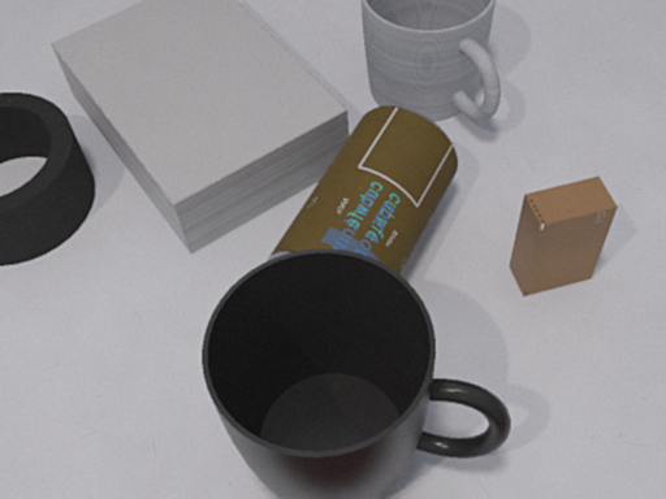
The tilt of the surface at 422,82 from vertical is 3°.
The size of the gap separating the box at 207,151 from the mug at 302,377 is 101 mm.
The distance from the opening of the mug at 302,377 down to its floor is 103 mm.
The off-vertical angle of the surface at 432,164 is 39°.
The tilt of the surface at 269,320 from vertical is 3°.
